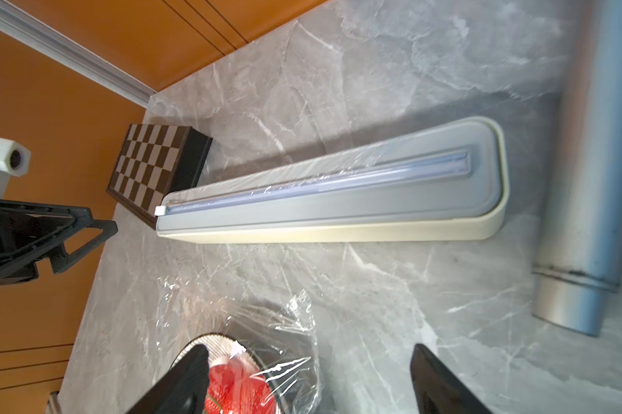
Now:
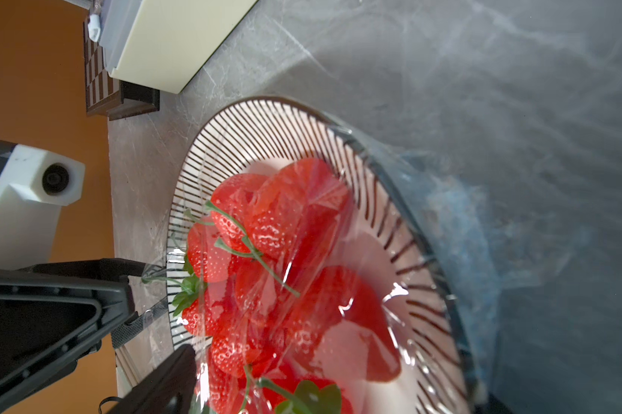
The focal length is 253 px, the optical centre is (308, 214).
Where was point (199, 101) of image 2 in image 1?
[216, 258]
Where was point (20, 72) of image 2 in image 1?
[61, 143]
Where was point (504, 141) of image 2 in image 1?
[363, 413]
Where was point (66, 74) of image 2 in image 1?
[98, 150]
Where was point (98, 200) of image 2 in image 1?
[87, 259]
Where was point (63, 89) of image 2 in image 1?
[91, 161]
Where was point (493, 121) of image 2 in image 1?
[361, 401]
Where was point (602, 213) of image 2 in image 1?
out of view
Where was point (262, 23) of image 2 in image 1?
[271, 254]
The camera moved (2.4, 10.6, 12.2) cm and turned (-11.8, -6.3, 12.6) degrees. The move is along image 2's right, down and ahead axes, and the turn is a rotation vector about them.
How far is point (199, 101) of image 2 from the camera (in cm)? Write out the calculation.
Same point in image 1: (216, 258)
Lens distortion: small, but non-square pixels can throw off triangulation
Depth by eye ≈ 23.7 cm
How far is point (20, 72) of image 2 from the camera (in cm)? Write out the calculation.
Same point in image 1: (61, 143)
Lens distortion: small, but non-square pixels can throw off triangulation
Depth by eye ≈ 49.2 cm
